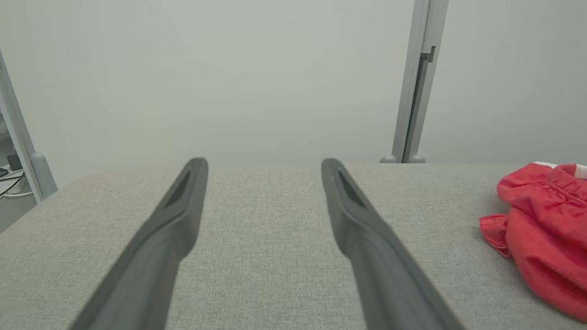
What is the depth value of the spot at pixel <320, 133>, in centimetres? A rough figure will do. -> 74
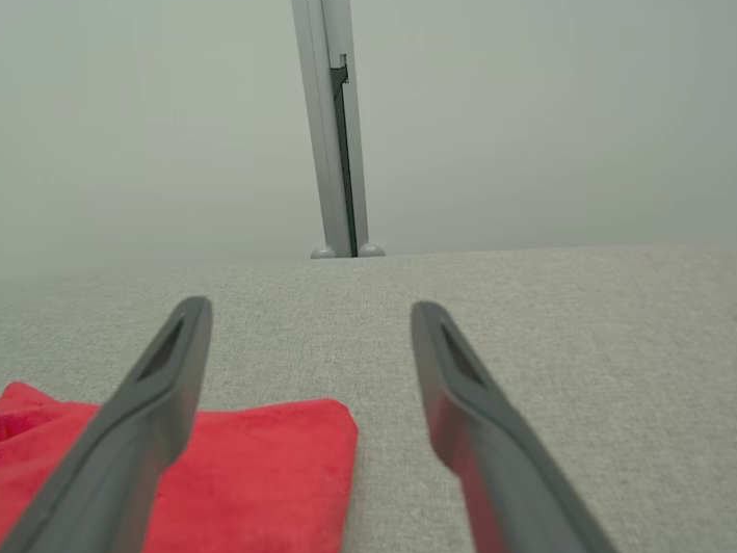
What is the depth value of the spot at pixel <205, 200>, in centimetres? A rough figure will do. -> 73
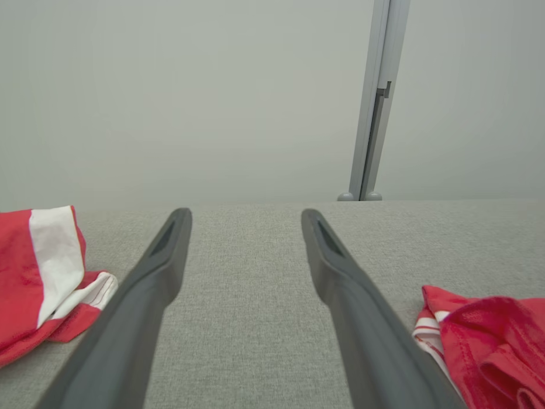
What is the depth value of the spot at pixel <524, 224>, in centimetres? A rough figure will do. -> 37
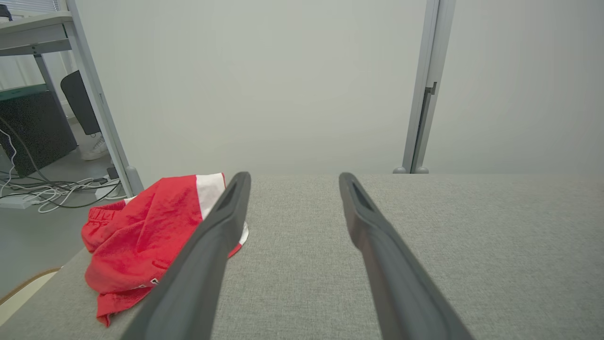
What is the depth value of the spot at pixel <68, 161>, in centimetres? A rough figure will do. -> 152
